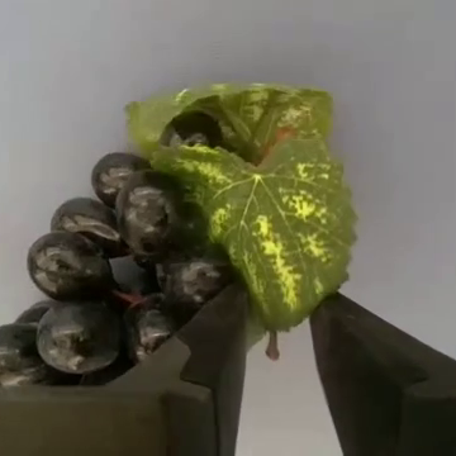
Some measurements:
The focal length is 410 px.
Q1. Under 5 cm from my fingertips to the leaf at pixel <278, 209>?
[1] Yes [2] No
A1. [1]

